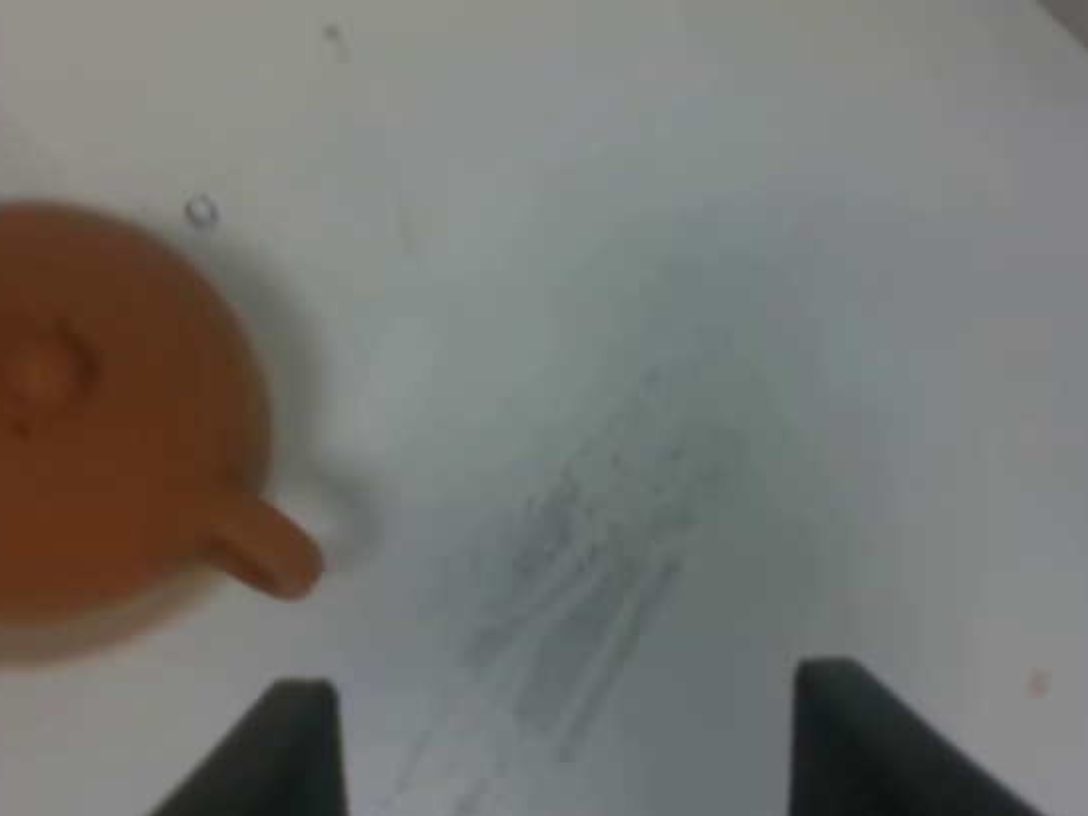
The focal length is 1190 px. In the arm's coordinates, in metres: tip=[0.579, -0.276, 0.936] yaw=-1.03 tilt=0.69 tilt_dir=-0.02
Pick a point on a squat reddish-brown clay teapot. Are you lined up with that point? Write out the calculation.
Squat reddish-brown clay teapot: at (72, 411)
Going straight down, the gripper lands at: (221, 677)
Error right in the image: about -0.040 m
Error up in the image: about 0.051 m
Image right, in the arm's axes = (cos(yaw), sin(yaw)) = (cos(-1.03), sin(-1.03)) = (0.515, -0.857)
Image up, in the arm's axes = (-sin(yaw), cos(yaw)) = (0.857, 0.515)
Move = error right * image right + error up * image up = -0.040 * (0.515, -0.857) + 0.051 * (0.857, 0.515) = (0.023, 0.061) m
Target = tip + move = (0.579, -0.276) + (0.023, 0.061) = (0.602, -0.215) m
Distance to move = sqrt(0.023^2 + 0.061^2) = 0.065 m
Lined up (within 0.02 m)? 0.065 >= 0.02, so no
